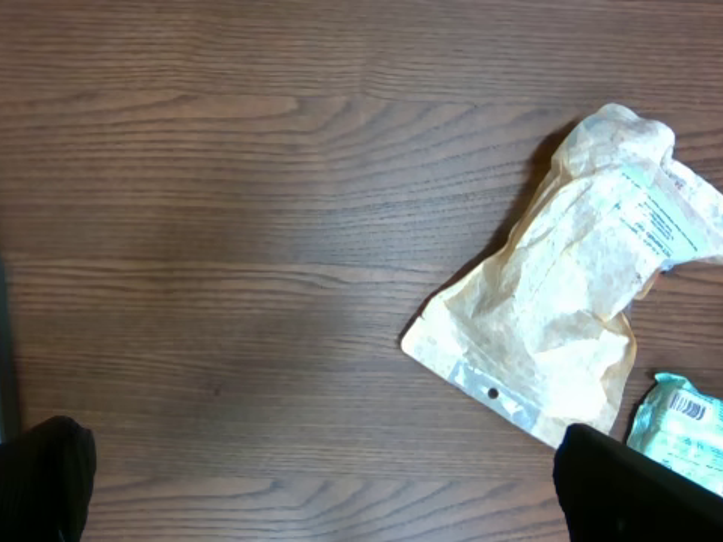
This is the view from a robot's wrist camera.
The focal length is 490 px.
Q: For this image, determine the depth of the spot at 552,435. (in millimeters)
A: 359 millimeters
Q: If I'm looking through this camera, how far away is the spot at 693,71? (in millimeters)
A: 389 millimeters
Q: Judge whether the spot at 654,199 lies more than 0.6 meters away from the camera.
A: no
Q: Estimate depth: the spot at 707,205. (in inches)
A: 13.4 inches
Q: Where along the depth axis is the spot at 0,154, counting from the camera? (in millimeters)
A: 334 millimeters
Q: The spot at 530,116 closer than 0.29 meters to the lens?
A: no
